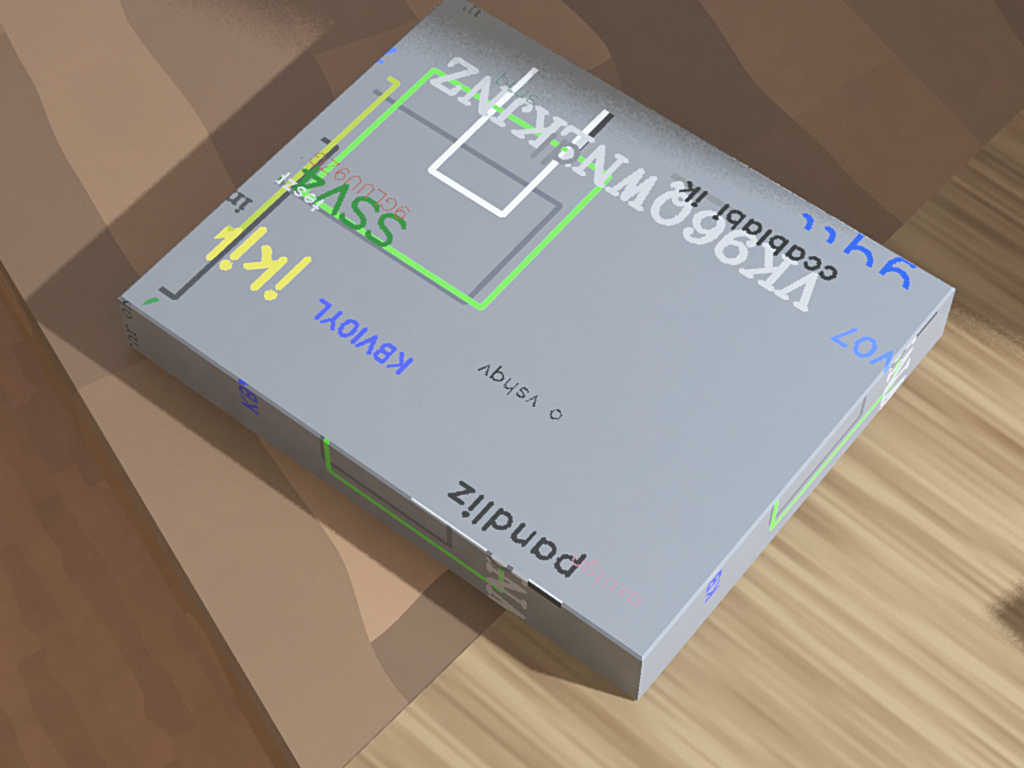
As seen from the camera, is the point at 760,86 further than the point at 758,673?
Yes

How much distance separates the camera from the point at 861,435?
25.39 inches

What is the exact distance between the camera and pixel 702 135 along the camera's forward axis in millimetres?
706

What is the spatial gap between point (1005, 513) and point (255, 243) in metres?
0.224

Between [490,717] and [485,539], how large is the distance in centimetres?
4.6

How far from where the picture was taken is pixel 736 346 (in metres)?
0.632

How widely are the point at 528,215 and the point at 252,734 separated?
2.850ft

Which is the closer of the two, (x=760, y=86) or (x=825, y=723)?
(x=825, y=723)

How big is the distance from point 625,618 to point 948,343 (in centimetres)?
14.4

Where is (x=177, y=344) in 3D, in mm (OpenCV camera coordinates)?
(-93, -11, 635)

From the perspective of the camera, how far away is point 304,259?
64.7cm

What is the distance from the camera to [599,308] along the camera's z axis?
0.639m

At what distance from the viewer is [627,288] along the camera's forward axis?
0.643m

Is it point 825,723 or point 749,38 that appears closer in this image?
point 825,723

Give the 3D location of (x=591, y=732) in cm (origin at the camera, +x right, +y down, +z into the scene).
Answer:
(2.1, 9.1, 59.3)

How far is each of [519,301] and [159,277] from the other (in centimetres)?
10.2

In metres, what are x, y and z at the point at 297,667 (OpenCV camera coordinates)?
(-0.057, 0.075, 0.603)

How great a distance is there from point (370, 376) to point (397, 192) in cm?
6.5

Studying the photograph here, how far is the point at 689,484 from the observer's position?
1.992 ft

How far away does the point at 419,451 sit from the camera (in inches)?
24.10

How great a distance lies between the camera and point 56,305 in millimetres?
668
